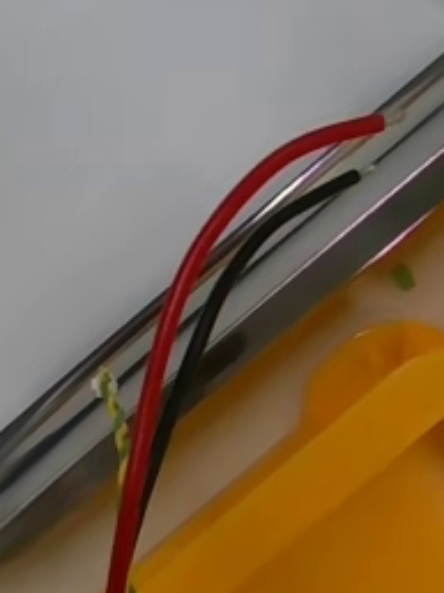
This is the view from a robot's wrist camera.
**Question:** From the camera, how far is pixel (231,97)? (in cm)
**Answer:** 25.6

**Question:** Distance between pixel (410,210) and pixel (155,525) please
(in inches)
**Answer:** 4.8

